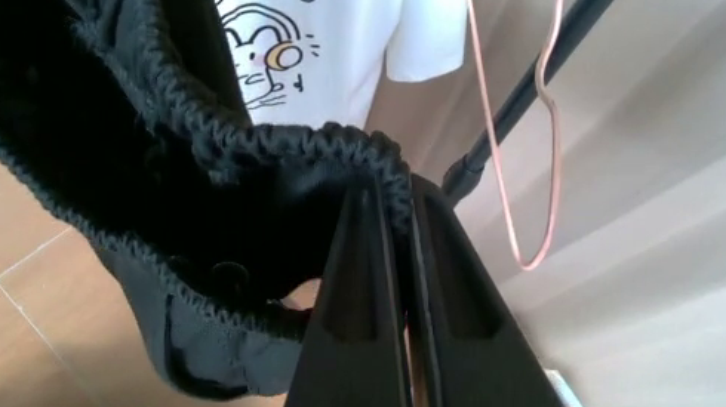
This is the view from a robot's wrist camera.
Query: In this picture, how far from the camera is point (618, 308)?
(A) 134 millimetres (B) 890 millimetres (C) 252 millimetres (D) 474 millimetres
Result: B
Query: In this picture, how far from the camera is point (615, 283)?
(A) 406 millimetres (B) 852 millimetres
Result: B
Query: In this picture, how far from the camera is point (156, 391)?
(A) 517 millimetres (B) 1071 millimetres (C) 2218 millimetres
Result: B
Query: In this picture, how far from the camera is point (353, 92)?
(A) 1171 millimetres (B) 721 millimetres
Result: B
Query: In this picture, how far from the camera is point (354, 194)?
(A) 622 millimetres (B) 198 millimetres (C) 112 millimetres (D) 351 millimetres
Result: C
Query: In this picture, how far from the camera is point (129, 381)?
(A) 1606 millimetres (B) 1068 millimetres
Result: B
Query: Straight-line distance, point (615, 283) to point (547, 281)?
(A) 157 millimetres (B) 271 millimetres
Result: A
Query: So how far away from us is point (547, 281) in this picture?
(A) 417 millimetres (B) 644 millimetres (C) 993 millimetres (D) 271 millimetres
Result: C
